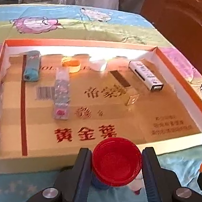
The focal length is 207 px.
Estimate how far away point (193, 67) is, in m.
0.478
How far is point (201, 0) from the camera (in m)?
0.716
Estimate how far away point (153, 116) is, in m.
0.297
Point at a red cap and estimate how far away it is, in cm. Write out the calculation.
Pixel: (116, 161)
Endpoints: (116, 137), (116, 187)
Size in pixels = 187 - 137 = 50 px
True size ~ 3.1 cm
Distance from the camera = focal length * true size / size in pixels = 207 * 3.1 / 50 = 12.8 cm
